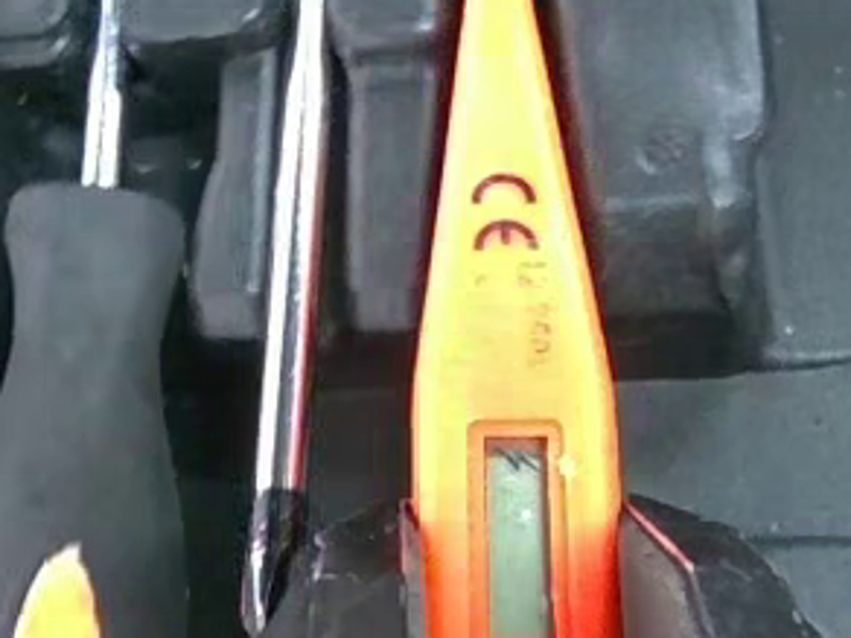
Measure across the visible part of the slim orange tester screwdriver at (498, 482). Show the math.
Real size ≈ 1.6 cm
Opposite edges: (414, 485), (618, 479)
Apparent size = √((618 - 414)² + (485 - 479)²) = 204 px
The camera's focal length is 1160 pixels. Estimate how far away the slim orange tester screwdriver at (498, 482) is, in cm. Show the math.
Depth = focal length × real size / apparent size = 1160 × 1.6 / 204 = 9.1 cm
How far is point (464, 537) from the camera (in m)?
0.091
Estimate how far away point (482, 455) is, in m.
0.093
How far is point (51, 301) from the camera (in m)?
0.110
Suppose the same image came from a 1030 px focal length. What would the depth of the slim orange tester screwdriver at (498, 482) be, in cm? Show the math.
Depth = focal length × real size / apparent size = 1030 × 1.6 / 204 = 8.1 cm
